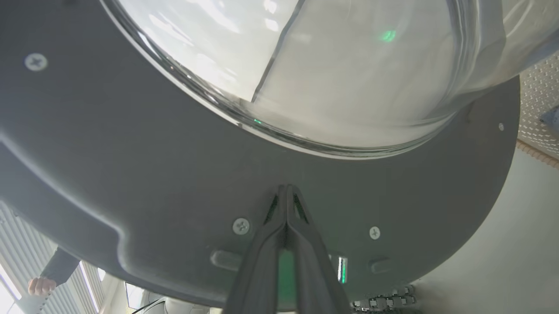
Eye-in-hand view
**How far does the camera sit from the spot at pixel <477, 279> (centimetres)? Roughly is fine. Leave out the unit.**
38

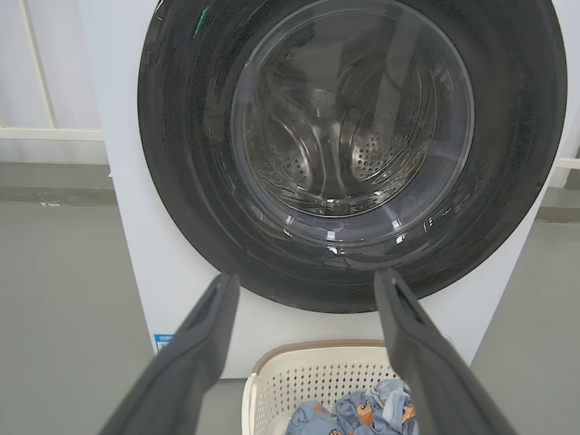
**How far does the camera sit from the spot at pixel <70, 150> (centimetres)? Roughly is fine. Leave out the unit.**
132

